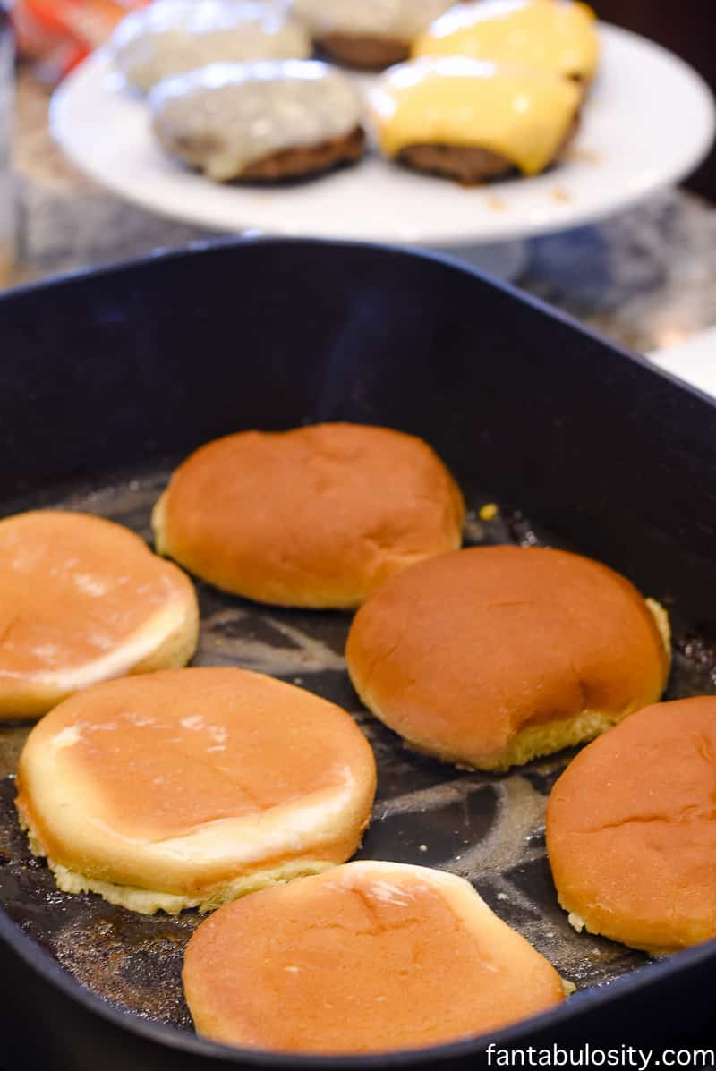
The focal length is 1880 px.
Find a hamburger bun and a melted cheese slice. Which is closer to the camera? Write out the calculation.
Hamburger bun: pixel (360, 964), depth: about 53.9 cm
Melted cheese slice: pixel (475, 108), depth: about 85.5 cm
Compare the depths: 53.9 < 85.5
Closer: hamburger bun
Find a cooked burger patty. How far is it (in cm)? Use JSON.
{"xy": [468, 161], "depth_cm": 85.4}
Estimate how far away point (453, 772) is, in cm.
62.3
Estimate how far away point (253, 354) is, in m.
0.749
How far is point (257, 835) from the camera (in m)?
0.579
